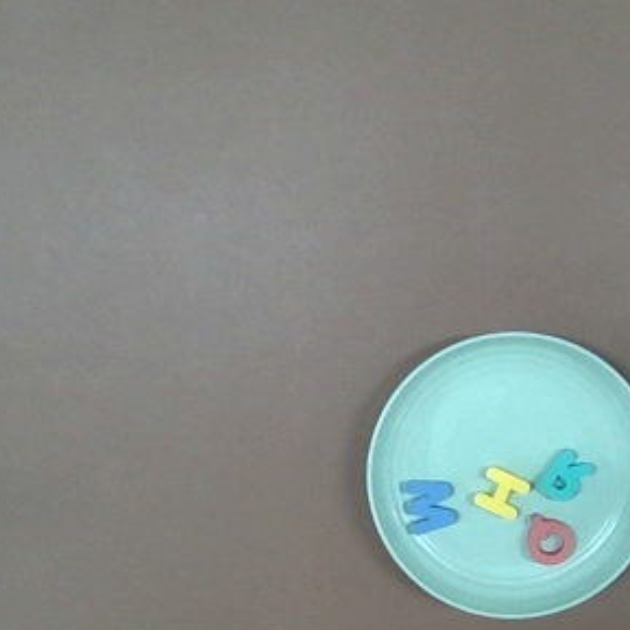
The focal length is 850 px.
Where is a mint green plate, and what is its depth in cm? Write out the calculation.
Pixel: (511, 397)
Edge pixels: (513, 334), (513, 618)
Span in pixels = 618 - 334 = 284 px
True span ~ 19.7 cm
Distance = focal length * true span / span in pixels = 850 * 19.7 / 284 = 59.0 cm
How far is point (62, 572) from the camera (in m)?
0.622
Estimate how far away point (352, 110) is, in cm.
57.0
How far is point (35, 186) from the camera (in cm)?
58.5
